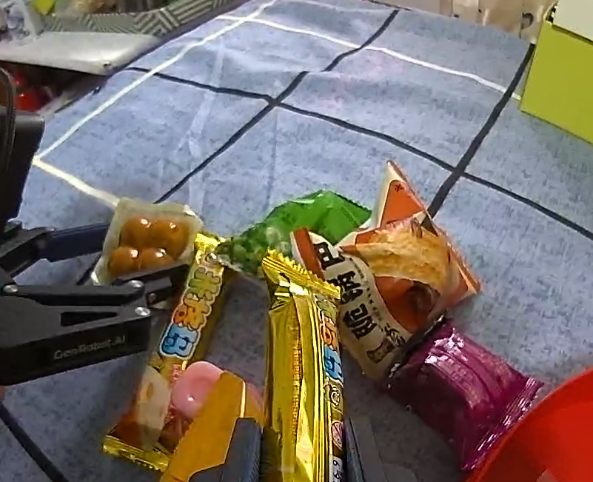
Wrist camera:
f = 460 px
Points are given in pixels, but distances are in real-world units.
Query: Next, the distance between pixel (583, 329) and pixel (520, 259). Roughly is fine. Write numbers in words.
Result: Six centimetres
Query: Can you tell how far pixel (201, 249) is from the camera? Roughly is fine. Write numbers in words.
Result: Twenty-five centimetres
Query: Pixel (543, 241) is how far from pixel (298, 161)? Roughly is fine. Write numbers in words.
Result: Eighteen centimetres
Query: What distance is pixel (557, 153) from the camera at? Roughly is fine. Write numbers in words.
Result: Thirty-three centimetres
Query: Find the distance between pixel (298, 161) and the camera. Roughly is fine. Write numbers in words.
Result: Thirty-three centimetres
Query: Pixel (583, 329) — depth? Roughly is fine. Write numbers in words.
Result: Twenty-two centimetres
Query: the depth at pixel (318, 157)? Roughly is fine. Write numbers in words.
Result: Thirty-three centimetres
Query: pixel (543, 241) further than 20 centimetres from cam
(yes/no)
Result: Yes
